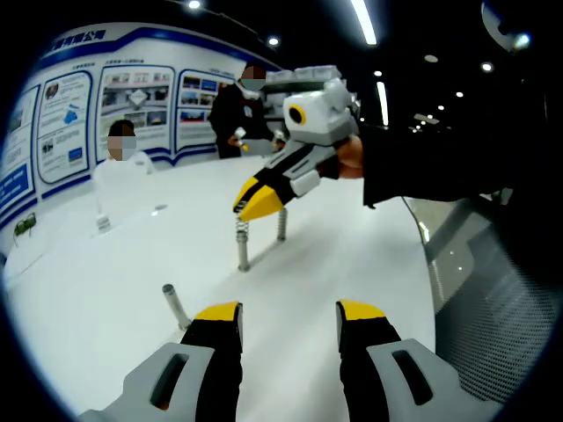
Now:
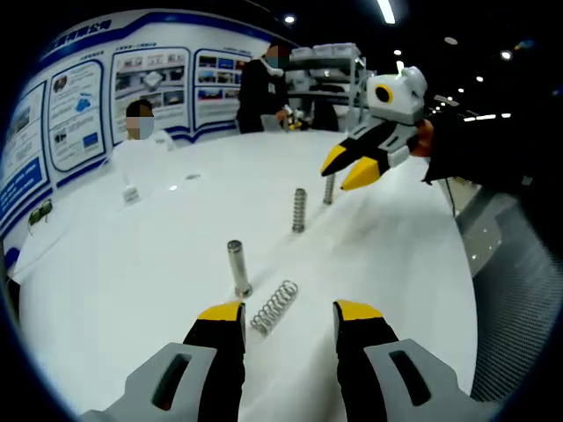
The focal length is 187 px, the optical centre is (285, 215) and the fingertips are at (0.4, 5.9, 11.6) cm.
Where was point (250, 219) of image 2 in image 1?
[203, 256]
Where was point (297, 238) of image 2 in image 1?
[244, 276]
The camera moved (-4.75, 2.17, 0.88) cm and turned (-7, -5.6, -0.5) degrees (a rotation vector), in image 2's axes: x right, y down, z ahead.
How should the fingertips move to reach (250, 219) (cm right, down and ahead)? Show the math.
Same point in image 1: (203, 256)
Lens distortion: too large to triangulate
Depth by eye ~ 26.7 cm
Right of the camera ~ -5.2 cm
Down from the camera ~ 0.5 cm
From the fingertips = (right, down, depth) - fingertips = (-5.2, 0.5, 26.7) - (0.4, 5.9, 11.6) = (-5.6, -5.4, 15.1) cm
Between the fingers? no
